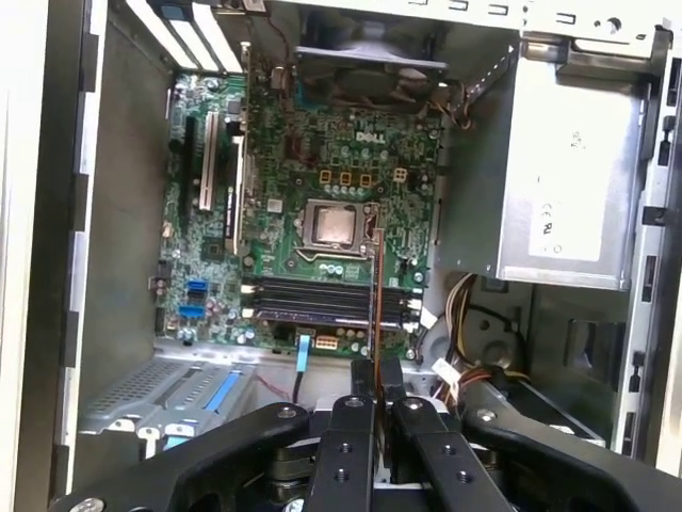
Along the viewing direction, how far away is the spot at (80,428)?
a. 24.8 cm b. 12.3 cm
a.
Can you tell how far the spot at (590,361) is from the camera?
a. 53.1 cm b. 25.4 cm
b.
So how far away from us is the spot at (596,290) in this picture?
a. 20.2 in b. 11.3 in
b.
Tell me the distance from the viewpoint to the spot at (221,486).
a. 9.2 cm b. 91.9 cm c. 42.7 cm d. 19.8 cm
a.
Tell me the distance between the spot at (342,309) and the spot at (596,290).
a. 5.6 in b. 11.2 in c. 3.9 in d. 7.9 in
d.
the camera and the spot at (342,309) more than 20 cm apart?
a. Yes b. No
a.
